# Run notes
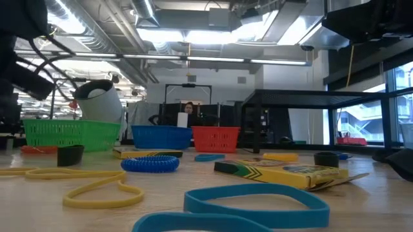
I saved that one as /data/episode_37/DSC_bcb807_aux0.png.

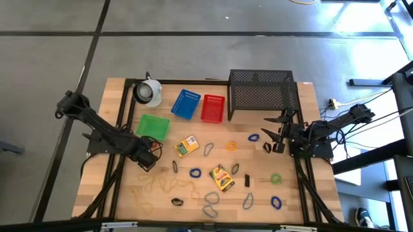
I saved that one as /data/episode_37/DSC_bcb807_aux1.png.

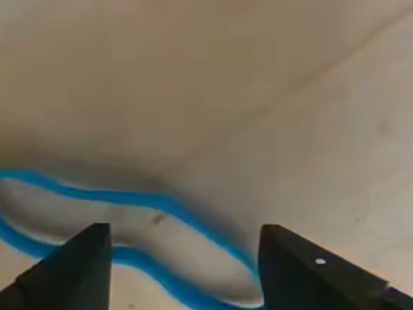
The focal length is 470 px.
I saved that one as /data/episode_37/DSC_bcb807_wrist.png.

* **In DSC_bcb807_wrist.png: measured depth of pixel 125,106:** 4 in
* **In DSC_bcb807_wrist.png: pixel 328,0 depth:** 4 in
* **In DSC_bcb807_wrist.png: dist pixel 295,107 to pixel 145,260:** 2 in
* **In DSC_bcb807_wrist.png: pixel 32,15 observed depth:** 4 in
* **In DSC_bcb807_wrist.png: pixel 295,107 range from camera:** 4 in
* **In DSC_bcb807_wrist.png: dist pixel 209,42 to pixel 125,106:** 1 in
